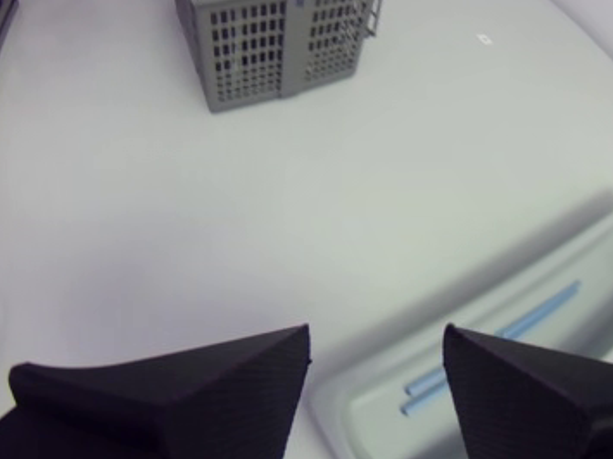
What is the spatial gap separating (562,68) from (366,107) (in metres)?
0.306

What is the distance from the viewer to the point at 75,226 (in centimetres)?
27.6

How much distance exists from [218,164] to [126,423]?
0.274 m

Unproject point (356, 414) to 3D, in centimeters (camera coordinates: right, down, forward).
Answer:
(2.7, 11.5, 22.3)

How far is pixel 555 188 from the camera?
314 millimetres

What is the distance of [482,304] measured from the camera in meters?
0.214

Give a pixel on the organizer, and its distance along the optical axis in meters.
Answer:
(605, 261), 0.278 meters

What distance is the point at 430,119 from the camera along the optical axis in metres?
0.340

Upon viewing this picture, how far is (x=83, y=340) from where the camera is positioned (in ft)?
0.778

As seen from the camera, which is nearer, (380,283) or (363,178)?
(380,283)

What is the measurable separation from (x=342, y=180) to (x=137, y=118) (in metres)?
0.197

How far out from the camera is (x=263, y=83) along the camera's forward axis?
12.47 inches

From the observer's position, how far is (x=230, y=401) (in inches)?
2.86

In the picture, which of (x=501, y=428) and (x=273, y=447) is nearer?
(x=501, y=428)

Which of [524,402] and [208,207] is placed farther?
[208,207]

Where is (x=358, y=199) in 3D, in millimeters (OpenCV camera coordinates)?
(39, -23, 297)

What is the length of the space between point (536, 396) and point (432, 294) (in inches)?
8.35

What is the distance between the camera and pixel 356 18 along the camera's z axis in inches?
11.28
